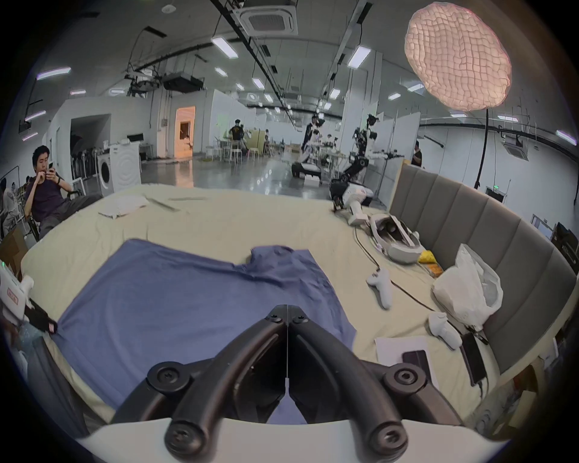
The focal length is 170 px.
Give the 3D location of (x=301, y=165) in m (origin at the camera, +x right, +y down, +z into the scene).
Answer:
(0.275, -1.536, 3.747)

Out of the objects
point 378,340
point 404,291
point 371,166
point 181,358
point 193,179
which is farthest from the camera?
point 371,166

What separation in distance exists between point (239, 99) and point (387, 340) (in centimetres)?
830.3

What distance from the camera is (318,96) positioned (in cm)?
569.4

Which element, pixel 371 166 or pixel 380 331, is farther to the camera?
pixel 371 166

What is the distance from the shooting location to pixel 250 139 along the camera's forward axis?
5.933 metres

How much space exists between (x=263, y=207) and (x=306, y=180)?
282.5cm

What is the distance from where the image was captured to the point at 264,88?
5.518 m

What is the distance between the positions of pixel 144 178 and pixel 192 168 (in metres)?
1.324

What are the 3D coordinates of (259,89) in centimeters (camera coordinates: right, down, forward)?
(-125.1, -595.5, 547.7)

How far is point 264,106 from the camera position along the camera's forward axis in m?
5.727

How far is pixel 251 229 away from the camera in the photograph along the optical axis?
1.971 ft

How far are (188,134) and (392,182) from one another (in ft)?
24.625

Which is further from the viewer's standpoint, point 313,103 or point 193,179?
point 313,103

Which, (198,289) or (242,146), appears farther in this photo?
(242,146)

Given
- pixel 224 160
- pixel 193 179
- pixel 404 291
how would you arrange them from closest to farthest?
pixel 404 291 < pixel 193 179 < pixel 224 160

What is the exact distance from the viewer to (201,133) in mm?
5532

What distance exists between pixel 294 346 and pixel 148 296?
15.10 inches

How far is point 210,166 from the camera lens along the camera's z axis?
420.8 cm

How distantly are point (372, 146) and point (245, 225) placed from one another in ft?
7.659

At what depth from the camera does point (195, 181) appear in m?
2.931

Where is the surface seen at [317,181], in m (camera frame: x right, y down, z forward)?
(0.559, -1.033, 3.381)

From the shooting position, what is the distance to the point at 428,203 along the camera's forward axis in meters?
0.638
